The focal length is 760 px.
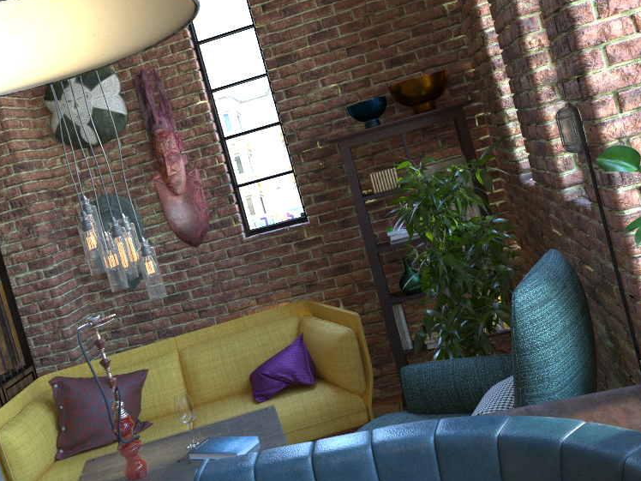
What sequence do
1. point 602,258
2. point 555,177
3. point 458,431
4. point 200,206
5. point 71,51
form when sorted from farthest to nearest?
point 200,206 > point 555,177 > point 602,258 > point 458,431 > point 71,51

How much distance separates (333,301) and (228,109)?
4.47 ft

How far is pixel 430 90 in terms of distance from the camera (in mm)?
4096

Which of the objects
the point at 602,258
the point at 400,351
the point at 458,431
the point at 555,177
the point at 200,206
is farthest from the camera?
the point at 200,206

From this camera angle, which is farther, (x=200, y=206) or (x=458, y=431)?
(x=200, y=206)

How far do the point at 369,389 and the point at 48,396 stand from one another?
1.83 meters

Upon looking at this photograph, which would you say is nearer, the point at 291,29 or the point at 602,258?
the point at 602,258

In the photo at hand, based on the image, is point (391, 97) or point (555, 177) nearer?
point (555, 177)

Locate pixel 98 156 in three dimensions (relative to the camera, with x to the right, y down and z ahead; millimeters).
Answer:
(-1407, -532, 4670)

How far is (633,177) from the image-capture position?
216 centimetres

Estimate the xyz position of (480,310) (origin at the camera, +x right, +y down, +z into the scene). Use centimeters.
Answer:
(76, 33, 375)

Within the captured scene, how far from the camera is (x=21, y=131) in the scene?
445 centimetres

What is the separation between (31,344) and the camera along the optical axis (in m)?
4.51

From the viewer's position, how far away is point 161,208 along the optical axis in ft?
15.4

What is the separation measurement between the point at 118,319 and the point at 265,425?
1.79 metres

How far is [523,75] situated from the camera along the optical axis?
3.04 m

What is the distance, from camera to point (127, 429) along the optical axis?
3.13m

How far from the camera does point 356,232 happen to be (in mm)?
4600

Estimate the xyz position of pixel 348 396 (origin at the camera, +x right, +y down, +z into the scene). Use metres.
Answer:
(0.14, 0.81, 4.01)

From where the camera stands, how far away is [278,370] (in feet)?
13.8

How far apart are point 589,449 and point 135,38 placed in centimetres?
139

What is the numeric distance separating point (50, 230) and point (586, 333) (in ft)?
10.6

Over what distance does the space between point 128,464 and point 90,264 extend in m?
0.86
